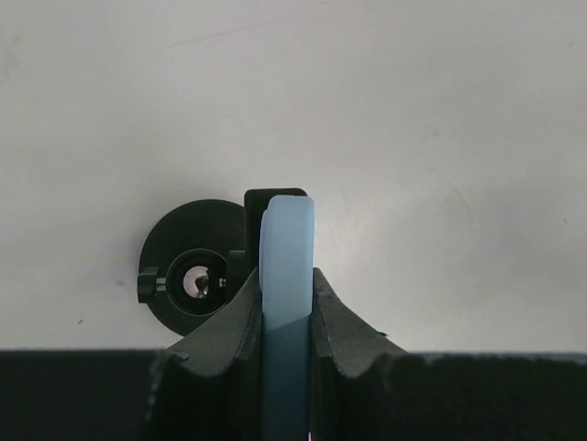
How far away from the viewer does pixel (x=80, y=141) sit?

328 mm

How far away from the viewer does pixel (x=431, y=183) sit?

402 mm

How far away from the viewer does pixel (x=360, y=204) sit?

382 mm

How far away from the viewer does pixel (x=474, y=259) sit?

405 mm

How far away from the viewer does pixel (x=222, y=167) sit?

354 mm

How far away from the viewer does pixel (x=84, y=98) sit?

332 mm

